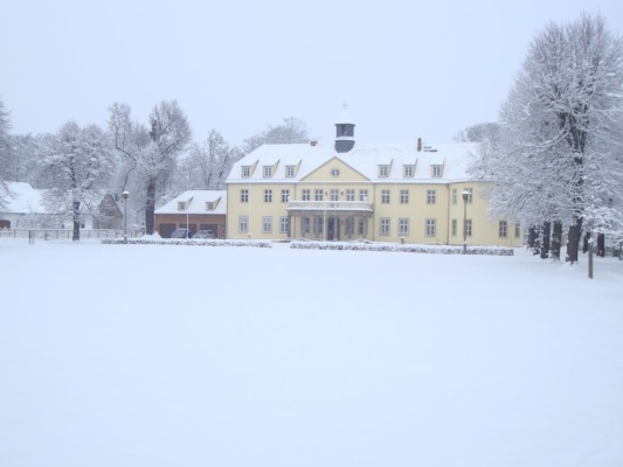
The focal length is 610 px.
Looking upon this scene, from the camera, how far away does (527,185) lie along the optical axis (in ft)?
91.2

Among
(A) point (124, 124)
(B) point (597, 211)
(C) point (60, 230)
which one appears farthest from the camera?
(A) point (124, 124)

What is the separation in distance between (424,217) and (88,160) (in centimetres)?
2781

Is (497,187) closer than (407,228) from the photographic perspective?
Yes

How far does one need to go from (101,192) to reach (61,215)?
3.82 metres

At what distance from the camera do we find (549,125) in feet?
92.2

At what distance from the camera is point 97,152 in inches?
1936

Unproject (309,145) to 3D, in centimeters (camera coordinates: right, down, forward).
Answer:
(-21, -822, 5688)

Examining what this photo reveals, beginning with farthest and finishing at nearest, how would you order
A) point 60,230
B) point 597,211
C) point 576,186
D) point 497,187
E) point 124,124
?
point 124,124 > point 60,230 > point 497,187 > point 576,186 > point 597,211

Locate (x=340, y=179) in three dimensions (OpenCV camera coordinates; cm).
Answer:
(251, -465, 5223)

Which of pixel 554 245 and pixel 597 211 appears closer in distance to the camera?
pixel 597 211

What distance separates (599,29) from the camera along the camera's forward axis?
2788cm

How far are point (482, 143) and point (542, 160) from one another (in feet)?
57.3

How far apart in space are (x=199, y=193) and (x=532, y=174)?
38580mm

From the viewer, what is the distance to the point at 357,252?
1501 inches

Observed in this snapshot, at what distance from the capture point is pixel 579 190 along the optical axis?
27247 mm

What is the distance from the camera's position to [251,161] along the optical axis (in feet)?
182

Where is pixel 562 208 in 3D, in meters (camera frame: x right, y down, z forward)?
(11.12, -1.11, 26.92)

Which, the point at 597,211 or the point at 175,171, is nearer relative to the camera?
the point at 597,211

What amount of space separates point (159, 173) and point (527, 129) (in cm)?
3628

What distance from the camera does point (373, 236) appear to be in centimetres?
5184

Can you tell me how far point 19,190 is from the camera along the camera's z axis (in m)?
65.2

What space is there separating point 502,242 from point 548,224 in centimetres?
1379
